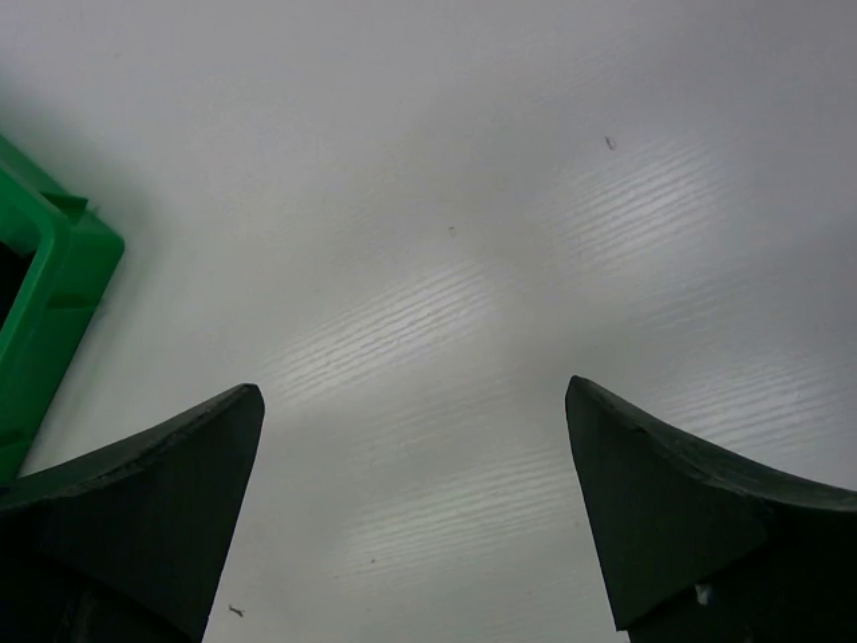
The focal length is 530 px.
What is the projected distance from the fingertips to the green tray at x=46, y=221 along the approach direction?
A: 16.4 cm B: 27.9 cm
A: 16.4 cm
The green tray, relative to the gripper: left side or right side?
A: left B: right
A: left
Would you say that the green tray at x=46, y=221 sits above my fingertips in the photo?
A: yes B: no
A: yes
